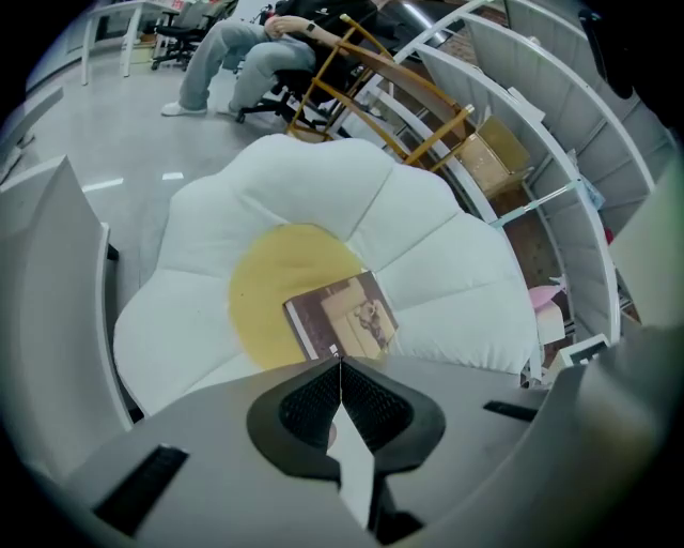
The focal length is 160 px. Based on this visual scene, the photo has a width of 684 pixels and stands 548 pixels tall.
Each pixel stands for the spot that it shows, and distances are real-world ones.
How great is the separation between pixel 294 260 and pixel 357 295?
0.139 metres

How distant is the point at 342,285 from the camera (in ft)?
0.989

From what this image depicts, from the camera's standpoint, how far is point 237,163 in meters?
0.250

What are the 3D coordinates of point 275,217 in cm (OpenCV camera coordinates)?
(-13.0, -11.0, 29.8)

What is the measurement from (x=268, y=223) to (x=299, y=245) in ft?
0.246

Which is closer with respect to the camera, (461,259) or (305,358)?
(305,358)

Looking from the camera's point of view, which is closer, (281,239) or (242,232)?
(242,232)

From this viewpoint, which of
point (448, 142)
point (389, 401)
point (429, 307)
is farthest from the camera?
point (448, 142)

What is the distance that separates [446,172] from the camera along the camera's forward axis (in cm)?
56.4

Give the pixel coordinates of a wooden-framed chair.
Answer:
[413,84]

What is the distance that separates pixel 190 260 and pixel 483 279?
0.575 m

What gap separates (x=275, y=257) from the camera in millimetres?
277

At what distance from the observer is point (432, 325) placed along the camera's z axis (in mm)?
325

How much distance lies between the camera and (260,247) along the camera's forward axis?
27.1cm

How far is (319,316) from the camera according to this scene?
0.239 m

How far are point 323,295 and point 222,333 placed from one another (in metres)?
0.161

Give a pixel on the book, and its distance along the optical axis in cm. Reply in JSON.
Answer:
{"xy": [343, 318], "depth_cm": 26.7}

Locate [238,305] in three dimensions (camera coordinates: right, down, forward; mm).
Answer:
(-155, 49, 220)

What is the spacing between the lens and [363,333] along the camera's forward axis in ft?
0.923
